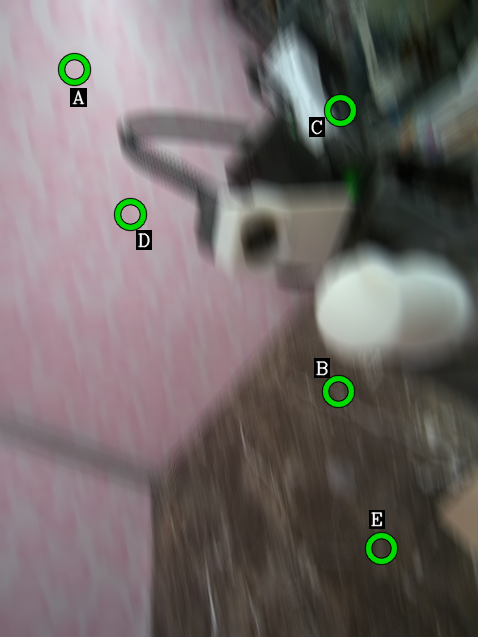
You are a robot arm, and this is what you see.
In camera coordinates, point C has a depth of 12.3 inches.
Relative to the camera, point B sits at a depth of 18.0 inches.
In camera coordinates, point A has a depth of 20.4 inches.
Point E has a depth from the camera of 11.7 inches.
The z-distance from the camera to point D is 23.8 inches.
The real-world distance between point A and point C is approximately 20.5 inches.
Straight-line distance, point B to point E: 8.0 inches.
